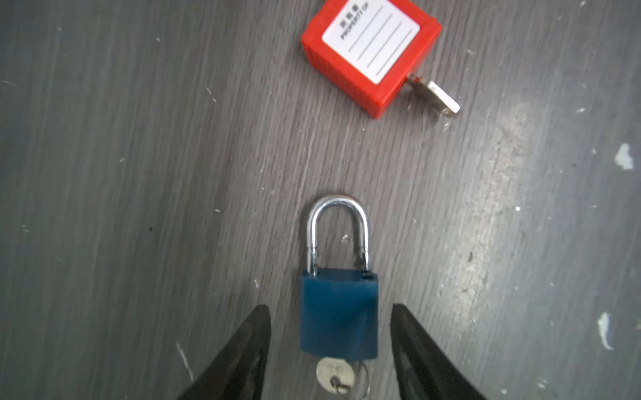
Tell me how far into the scene the steel shackle sits, measured from the camera. Answer in centimeters. -> 11.1
How wide is the blue padlock, so I know how far to open the claw, in centimeters? -> 3.6
